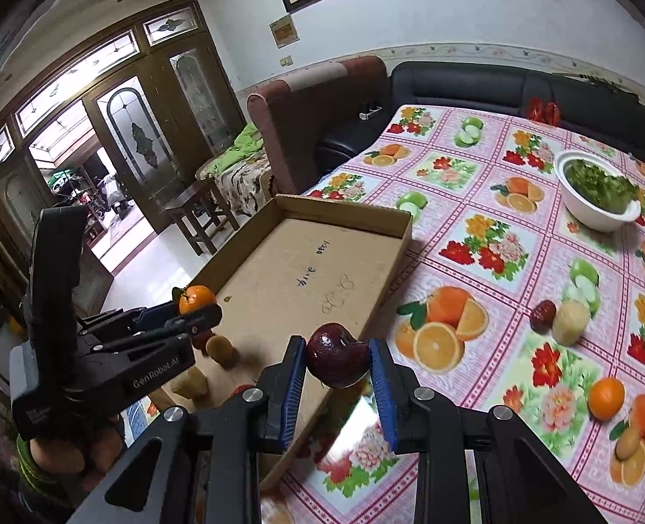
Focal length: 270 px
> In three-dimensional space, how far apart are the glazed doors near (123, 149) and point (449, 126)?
About 2992 millimeters, straight-line.
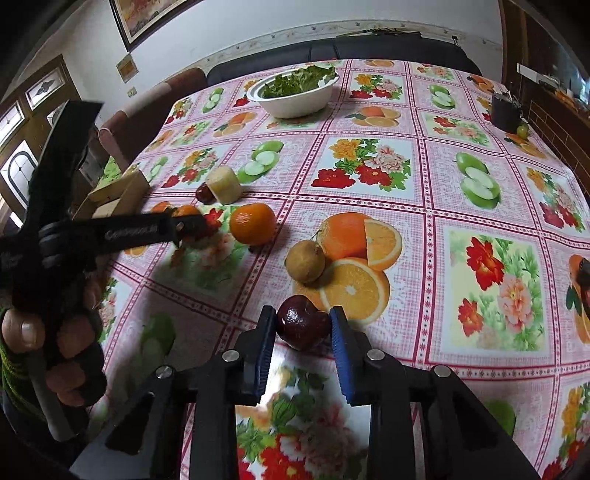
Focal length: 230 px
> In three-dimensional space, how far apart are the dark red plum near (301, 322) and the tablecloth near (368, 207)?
About 117 millimeters, straight-line.
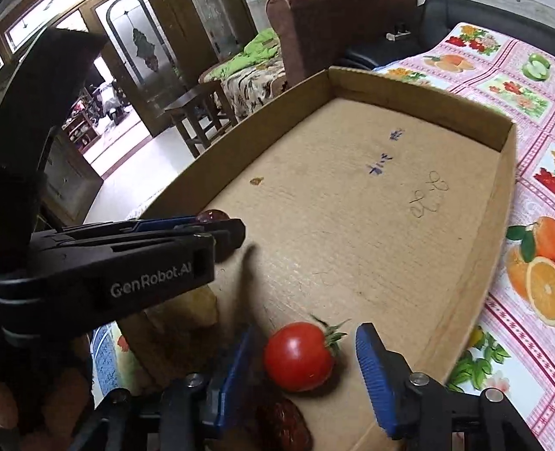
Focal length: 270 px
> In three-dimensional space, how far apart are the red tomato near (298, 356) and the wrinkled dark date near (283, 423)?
About 35 millimeters, straight-line.
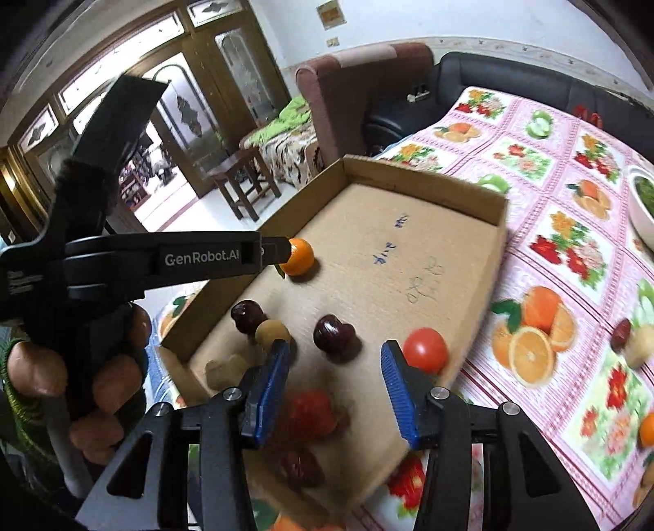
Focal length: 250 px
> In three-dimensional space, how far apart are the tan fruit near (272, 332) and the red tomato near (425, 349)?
About 110 millimeters, straight-line.
